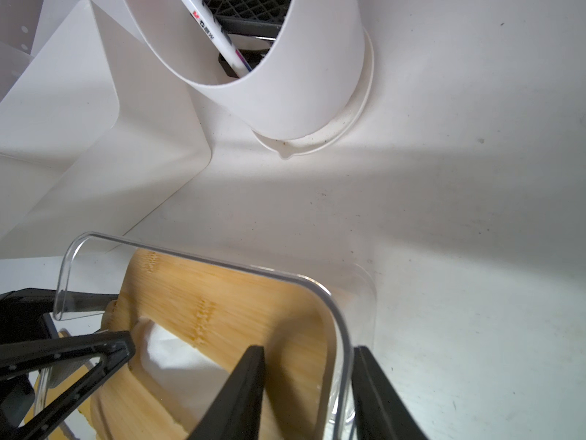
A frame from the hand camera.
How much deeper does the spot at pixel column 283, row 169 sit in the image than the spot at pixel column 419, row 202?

48 mm

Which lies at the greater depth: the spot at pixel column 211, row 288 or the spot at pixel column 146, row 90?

The spot at pixel column 146, row 90

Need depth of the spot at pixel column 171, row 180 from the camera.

253 mm

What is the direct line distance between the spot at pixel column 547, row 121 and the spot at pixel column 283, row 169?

189 mm

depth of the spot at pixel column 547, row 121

151 mm

